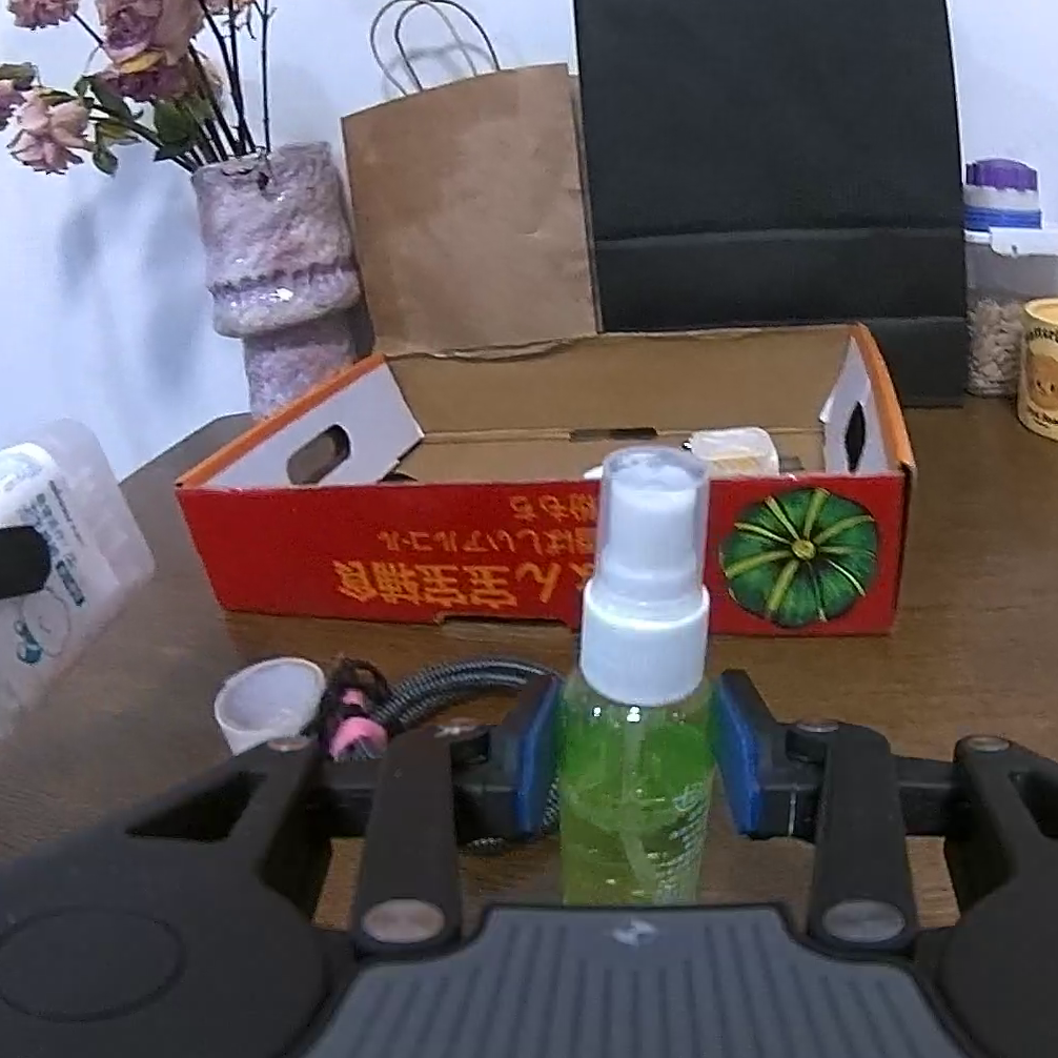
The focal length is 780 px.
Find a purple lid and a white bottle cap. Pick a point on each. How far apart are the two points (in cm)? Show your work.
Purple lid: pixel (994, 171), depth ≈ 45.9 cm
White bottle cap: pixel (644, 599), depth ≈ 11.9 cm
Gap in the image plane ≈ 34.3 cm
Depth gap = 45.9 − 11.9 = 34.0 cm
Distance = √(gap in the image plane² + depth gap²) = √(34.3² + 34.0²) = 48.3 cm
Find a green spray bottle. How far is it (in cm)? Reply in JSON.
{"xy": [637, 766], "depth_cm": 12.2}
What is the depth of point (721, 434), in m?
0.41
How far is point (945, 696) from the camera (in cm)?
25.7
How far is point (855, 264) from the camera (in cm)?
49.0
